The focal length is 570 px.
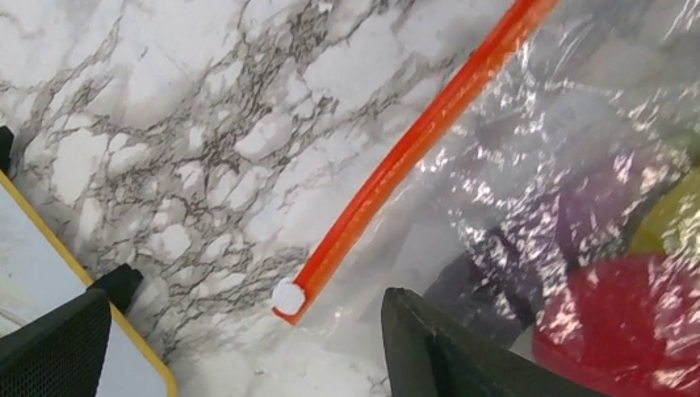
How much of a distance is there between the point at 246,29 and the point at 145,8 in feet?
0.260

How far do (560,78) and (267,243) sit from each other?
18.6 centimetres

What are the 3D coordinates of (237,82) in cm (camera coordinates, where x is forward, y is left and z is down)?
(35.2, 7.1, -7.2)

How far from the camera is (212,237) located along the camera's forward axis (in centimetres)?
35.1

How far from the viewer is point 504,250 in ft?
0.771

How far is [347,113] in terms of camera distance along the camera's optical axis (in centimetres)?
33.4

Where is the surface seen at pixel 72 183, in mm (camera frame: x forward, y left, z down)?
(381, 196, -11)

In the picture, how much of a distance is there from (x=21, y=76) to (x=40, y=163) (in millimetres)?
68

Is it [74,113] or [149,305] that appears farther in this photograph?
[74,113]

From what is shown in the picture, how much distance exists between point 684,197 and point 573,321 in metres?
0.059

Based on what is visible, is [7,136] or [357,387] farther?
[7,136]

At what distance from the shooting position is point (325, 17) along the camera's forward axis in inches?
13.41

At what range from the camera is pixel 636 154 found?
227 mm

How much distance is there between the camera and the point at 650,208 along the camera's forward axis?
22.4 cm

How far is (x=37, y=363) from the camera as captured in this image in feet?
0.308

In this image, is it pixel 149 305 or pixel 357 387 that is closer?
pixel 357 387

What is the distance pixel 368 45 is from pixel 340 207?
0.093 m

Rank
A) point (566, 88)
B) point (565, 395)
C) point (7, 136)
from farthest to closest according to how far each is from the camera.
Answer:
point (7, 136) → point (566, 88) → point (565, 395)

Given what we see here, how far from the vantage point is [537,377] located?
3.63 inches

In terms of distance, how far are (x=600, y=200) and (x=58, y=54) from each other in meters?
0.360

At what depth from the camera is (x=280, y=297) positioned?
10.07 inches

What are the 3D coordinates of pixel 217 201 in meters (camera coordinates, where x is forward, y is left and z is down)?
(0.351, 0.084, 0.002)

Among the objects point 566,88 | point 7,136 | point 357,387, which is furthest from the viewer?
point 7,136
